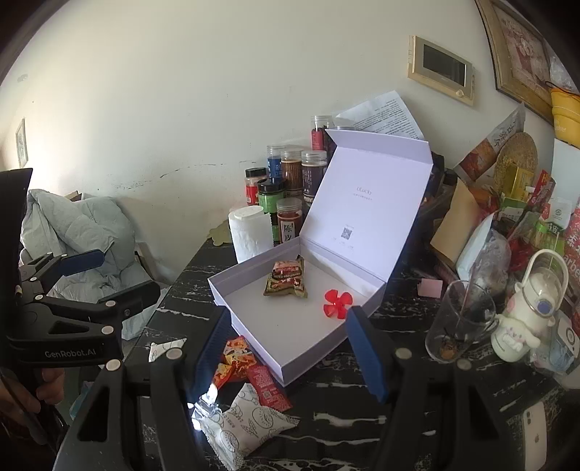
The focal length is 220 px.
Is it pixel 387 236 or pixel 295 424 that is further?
pixel 387 236

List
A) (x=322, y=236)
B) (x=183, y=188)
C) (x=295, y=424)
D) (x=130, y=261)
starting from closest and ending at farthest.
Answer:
(x=295, y=424), (x=322, y=236), (x=183, y=188), (x=130, y=261)

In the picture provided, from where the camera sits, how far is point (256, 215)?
44.1cm

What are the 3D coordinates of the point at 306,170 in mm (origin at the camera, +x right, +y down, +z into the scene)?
(42, -181, 481)

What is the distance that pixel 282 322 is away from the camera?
364 mm

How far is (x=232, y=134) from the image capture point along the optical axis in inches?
22.90

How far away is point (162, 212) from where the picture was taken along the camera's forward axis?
752 mm

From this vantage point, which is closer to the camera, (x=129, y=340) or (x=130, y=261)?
(x=129, y=340)

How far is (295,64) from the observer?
1.470 feet

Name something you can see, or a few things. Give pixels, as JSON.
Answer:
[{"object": "empty drinking glass", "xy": [459, 322]}, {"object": "white cartoon water bottle", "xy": [526, 319]}]

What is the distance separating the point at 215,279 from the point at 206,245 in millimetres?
243

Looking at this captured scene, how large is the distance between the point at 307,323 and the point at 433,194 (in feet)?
1.070

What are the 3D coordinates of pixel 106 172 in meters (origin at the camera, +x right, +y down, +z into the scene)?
(-0.782, -0.340, 0.681)

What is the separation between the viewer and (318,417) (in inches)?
8.83

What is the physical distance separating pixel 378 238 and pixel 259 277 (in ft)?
0.815

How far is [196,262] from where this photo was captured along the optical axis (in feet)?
1.754

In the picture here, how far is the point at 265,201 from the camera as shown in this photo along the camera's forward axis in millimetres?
530

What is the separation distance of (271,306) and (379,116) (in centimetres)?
53.3
